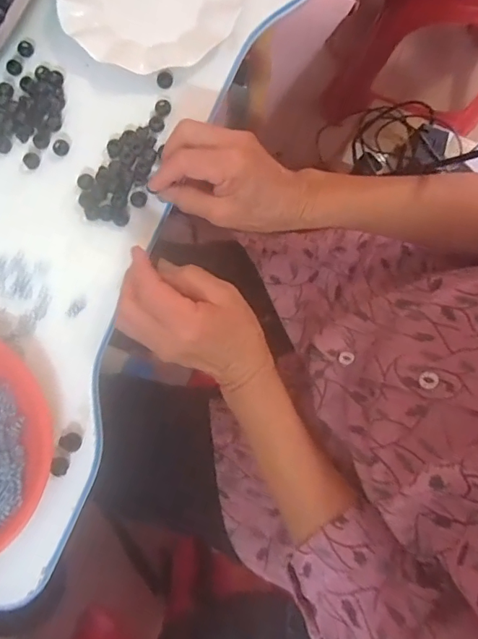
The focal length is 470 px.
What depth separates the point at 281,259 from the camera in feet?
1.646

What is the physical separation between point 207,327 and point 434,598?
0.225 meters

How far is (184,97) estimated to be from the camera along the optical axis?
438mm

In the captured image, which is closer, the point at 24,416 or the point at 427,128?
the point at 24,416

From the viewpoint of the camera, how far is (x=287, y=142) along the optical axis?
1.215 metres

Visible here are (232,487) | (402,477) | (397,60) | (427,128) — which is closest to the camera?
(402,477)

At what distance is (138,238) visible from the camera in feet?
1.411

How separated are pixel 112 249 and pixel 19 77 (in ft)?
0.667

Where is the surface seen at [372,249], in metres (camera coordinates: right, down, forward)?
(0.131, -0.076, 0.490)

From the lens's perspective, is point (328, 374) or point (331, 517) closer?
point (331, 517)

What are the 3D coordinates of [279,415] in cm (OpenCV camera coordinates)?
(2.9, 7.2, 39.5)

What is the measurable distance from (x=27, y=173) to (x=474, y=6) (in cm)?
75.5

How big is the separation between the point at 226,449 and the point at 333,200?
0.271m

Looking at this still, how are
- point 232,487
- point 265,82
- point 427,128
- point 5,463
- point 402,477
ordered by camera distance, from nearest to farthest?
point 402,477, point 5,463, point 232,487, point 427,128, point 265,82

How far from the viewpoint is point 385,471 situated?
0.357 meters

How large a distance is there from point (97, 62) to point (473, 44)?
42.52 inches

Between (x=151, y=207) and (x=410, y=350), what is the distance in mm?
255

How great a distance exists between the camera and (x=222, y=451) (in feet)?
1.655

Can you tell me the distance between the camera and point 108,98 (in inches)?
17.01

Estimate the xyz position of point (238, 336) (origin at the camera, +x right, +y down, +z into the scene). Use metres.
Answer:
(-0.003, 0.010, 0.382)

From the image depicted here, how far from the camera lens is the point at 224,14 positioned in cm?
43.1

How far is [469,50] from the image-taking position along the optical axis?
3.754 ft
